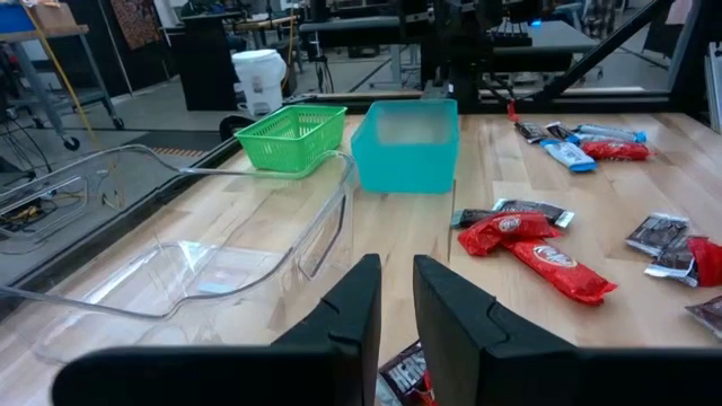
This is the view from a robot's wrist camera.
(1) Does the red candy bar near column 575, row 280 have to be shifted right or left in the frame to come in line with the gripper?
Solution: Left.
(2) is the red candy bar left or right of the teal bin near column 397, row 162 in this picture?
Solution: Right.
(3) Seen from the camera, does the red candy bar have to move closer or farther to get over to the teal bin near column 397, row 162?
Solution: Farther.
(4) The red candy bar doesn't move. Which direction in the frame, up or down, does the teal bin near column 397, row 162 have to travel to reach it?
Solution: Down.
